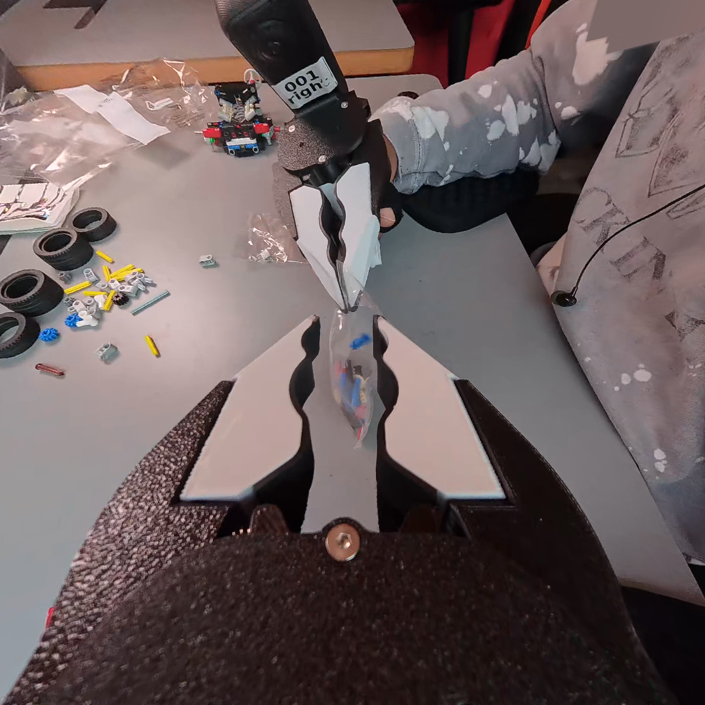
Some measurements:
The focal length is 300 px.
* **the surface at <678, 97> → the surface at <14, 474> length (inches):** 21.3
* **farther item, the surface at <231, 451> vs the surface at <14, 474>:** surface at <14, 474>
* **camera range to the surface at <97, 289> (inches):** 12.1
* **nearest to cam (the surface at <394, 278>|the surface at <328, 0>):** surface at <394, 278>
* **the surface at <645, 240> distance from viewpoint (inches):** 8.4
